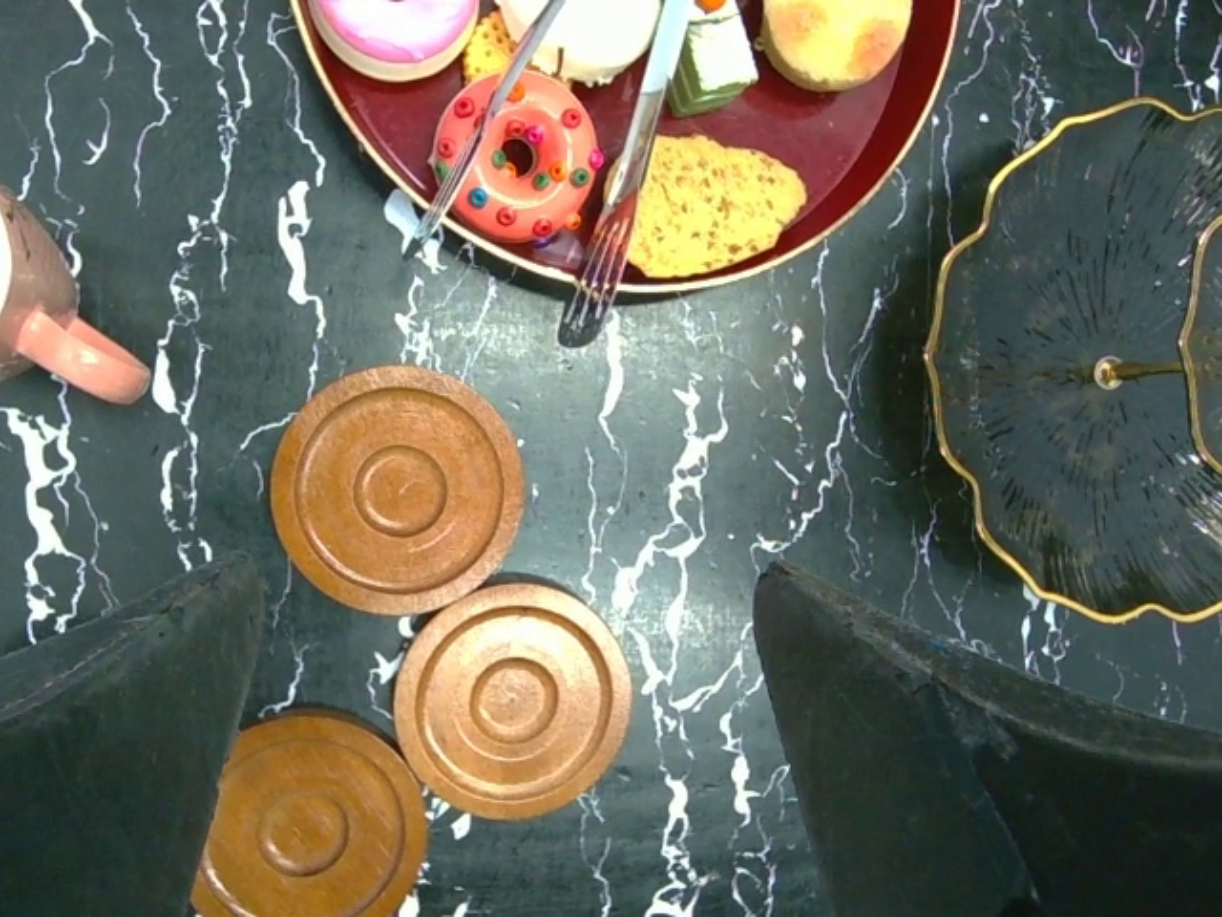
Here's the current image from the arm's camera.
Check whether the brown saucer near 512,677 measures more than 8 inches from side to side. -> No
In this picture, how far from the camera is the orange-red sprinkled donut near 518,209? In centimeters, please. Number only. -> 33.8
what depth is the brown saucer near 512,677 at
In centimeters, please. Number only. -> 37.8
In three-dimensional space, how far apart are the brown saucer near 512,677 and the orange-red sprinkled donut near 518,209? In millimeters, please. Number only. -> 205
